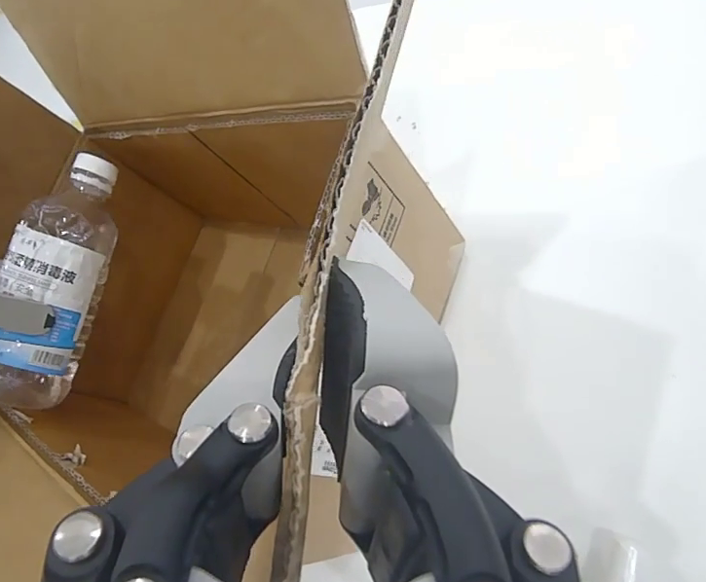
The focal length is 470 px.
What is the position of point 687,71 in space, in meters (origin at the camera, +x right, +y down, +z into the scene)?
(0.232, -0.153, 0.331)

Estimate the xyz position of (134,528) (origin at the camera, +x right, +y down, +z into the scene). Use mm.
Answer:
(-33, 35, 65)

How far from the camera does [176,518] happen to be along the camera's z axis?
6.7cm

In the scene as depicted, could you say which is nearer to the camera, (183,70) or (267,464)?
(267,464)

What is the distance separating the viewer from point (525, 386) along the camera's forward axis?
308 millimetres

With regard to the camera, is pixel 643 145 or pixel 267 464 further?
pixel 643 145

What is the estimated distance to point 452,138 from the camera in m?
0.407

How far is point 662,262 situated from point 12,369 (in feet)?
1.378

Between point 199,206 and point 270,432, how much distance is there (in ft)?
1.405

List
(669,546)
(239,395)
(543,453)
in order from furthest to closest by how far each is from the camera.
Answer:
1. (543,453)
2. (669,546)
3. (239,395)

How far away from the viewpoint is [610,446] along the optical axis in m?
0.274

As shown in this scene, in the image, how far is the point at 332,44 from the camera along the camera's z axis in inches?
9.03

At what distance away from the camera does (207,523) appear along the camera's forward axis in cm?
7.1

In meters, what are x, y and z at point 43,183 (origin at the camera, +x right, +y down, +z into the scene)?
(-0.259, -0.088, 0.364)

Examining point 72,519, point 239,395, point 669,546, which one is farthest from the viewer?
point 669,546

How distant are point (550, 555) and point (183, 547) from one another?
0.054m

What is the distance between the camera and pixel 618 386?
0.283 metres

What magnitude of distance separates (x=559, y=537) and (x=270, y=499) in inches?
1.96

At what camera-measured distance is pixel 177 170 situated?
1.313 ft

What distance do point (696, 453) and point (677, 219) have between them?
142 mm

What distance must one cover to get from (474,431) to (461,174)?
0.204 m

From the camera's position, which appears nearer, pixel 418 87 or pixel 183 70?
pixel 183 70

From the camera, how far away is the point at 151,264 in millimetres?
455
